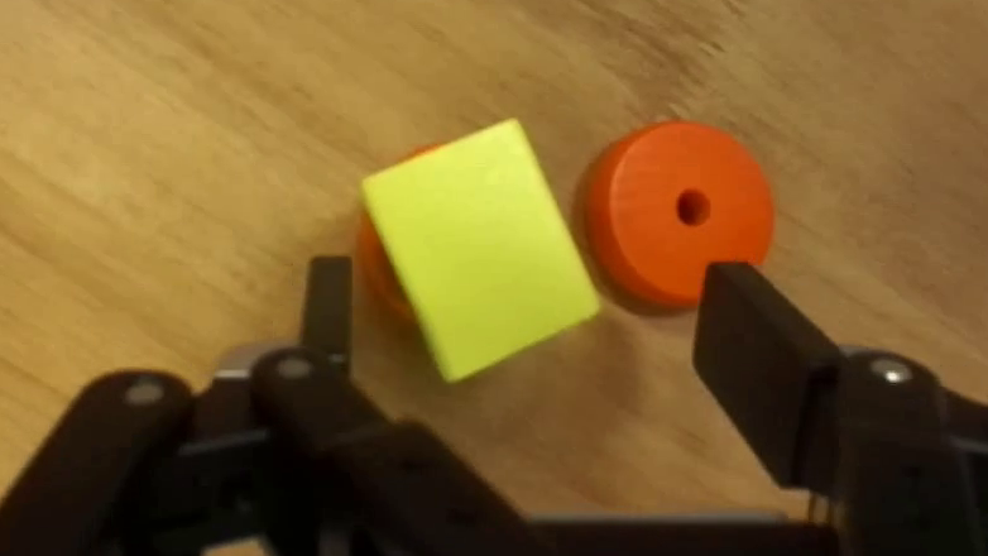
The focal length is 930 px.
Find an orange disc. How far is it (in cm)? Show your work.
Pixel: (682, 202)
Edge pixels: (599, 260), (754, 159)
Size in the image = sqrt((754 - 599)**2 + (260 - 159)**2) = 185 px
Physical size ~ 3.8 cm
Distance = focal length * physical size / size in the image = 930 * 3.8 / 185 = 19.1 cm
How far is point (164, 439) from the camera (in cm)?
10.6
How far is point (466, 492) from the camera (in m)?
0.090
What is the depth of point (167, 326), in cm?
17.3
